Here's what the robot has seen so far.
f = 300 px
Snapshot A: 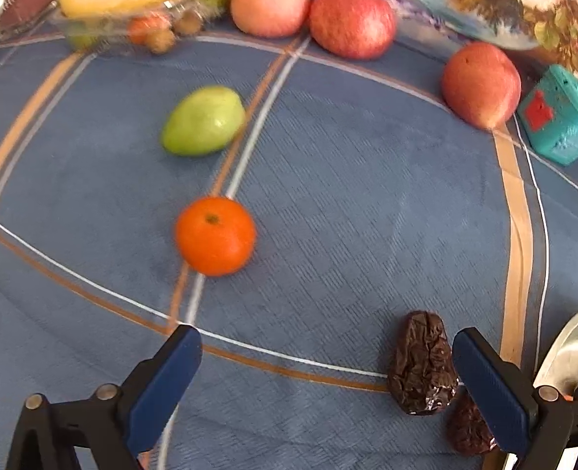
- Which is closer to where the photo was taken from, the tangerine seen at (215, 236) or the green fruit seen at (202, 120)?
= tangerine
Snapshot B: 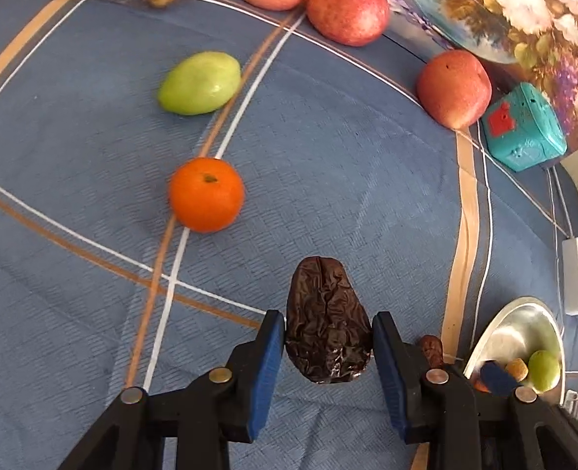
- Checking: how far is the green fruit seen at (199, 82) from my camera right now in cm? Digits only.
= 15.6
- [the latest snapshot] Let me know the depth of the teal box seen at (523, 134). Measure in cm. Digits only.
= 24.2
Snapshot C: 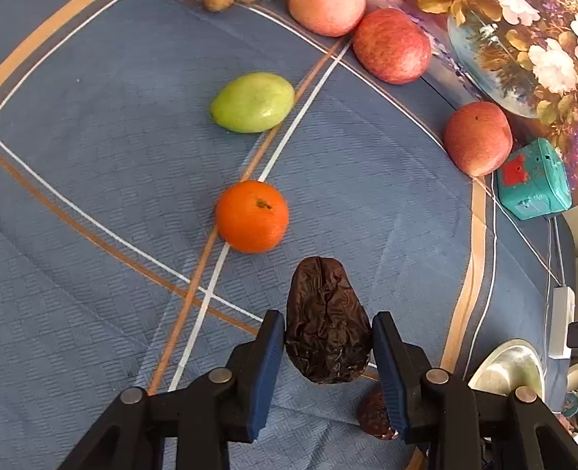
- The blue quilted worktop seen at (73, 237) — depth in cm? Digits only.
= 13.8
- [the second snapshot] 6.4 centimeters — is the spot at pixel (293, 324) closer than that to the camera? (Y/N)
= N
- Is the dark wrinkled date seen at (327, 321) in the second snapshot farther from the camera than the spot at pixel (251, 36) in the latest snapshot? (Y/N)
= N
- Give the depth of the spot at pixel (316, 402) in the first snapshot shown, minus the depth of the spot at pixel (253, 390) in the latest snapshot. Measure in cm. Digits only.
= 6.6
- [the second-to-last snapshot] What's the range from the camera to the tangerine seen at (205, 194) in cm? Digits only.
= 14.3
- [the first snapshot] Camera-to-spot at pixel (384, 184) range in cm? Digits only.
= 18.6
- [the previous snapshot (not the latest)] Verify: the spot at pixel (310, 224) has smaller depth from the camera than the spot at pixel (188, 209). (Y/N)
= N
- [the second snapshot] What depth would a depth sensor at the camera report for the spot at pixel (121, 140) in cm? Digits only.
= 16.1
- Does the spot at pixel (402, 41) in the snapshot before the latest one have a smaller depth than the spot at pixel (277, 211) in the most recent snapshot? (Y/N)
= N
